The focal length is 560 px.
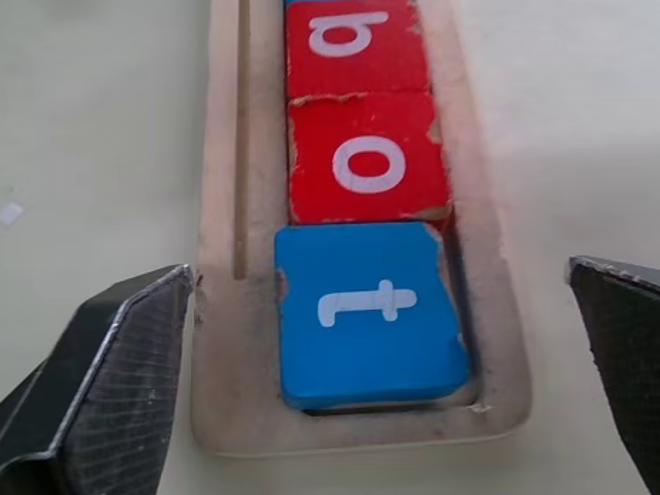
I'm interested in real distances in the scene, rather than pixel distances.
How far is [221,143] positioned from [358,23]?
0.136ft

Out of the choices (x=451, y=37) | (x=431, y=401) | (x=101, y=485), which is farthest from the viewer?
(x=451, y=37)

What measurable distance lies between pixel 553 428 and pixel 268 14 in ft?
0.359

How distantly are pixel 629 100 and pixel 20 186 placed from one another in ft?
0.456

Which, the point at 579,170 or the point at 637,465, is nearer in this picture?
the point at 637,465

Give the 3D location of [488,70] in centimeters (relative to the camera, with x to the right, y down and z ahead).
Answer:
(3.8, -4.2, 13.3)

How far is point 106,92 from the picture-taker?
133mm

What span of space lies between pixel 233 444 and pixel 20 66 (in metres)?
0.108

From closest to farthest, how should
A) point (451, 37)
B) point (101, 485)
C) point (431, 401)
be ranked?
point (101, 485) → point (431, 401) → point (451, 37)

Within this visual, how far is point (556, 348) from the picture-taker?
0.102m

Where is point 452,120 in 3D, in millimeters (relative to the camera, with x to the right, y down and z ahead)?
(26, -27, 121)

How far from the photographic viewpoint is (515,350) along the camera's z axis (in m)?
0.100

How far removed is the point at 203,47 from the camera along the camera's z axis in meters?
0.137

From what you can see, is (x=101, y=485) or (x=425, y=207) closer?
(x=101, y=485)

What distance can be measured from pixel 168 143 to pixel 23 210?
3.4cm

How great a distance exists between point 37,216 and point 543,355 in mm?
106

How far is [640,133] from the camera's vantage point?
125mm

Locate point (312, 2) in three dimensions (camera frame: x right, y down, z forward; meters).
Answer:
(-0.004, -0.057, 0.130)

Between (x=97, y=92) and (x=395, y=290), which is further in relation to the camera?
(x=97, y=92)

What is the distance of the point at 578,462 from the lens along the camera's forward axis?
9.2 centimetres

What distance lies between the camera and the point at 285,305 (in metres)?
0.097

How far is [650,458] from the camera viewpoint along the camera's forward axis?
7.8 centimetres

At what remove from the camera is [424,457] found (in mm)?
94
